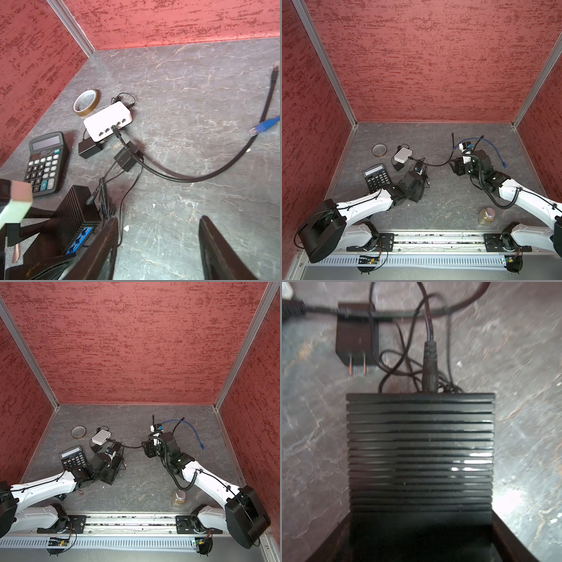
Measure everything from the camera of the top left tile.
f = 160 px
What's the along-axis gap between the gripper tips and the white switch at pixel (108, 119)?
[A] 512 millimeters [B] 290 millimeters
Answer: [B] 290 millimeters
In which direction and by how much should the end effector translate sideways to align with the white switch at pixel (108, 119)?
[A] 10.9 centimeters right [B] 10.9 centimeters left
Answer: [B] 10.9 centimeters left
